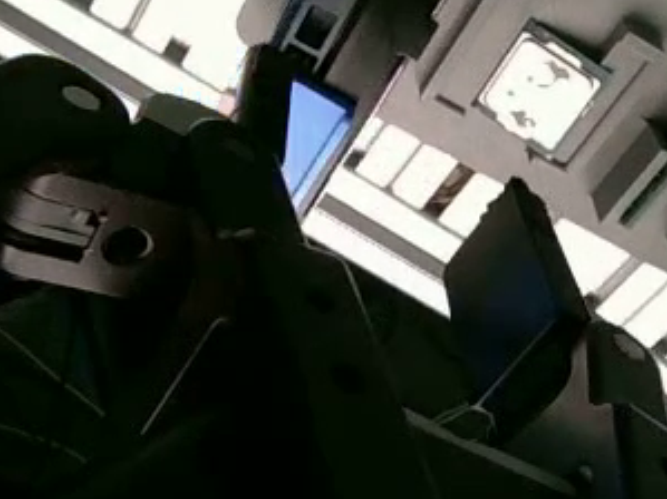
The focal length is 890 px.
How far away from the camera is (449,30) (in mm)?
308

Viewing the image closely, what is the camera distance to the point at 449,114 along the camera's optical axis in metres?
0.33

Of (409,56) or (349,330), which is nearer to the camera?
(349,330)

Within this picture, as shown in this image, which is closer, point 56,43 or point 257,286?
point 257,286

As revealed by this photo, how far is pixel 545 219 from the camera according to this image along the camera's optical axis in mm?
153

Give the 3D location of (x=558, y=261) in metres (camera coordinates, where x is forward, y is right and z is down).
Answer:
(0.142, 0.036, 0.002)

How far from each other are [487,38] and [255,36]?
0.08 metres

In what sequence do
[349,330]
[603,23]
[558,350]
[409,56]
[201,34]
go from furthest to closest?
[201,34]
[603,23]
[409,56]
[558,350]
[349,330]

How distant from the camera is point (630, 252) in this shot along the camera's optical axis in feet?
1.15

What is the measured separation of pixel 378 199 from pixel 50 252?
265mm

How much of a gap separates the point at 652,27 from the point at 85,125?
0.834 feet

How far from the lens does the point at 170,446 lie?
0.08 metres

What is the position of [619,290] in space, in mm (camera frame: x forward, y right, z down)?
(374, 120, 17)

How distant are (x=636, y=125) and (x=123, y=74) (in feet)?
0.64

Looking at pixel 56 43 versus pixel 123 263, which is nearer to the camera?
pixel 123 263

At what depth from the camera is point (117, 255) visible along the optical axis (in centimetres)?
10.6

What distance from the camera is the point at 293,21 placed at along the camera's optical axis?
166mm

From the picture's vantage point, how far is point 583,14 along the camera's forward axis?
0.30 m

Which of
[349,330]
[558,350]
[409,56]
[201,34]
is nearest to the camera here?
[349,330]

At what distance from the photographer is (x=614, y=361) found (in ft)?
0.39

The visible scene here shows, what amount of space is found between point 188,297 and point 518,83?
0.754 ft

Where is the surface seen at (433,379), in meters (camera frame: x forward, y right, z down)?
(1.477, 0.165, 0.215)

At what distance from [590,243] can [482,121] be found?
7.6cm
